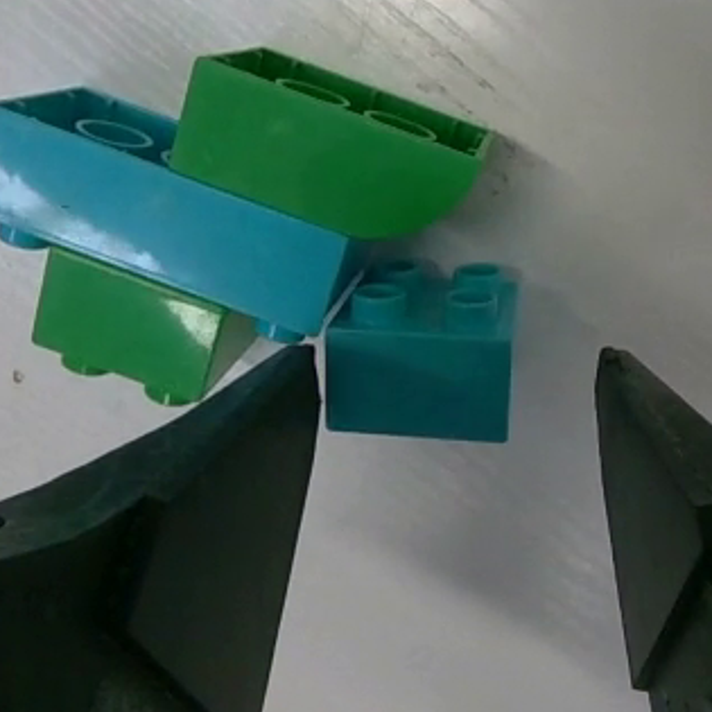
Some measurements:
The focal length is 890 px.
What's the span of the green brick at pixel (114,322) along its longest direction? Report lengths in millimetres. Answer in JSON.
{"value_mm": 33}
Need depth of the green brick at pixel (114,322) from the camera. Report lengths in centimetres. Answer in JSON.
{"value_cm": 14.9}
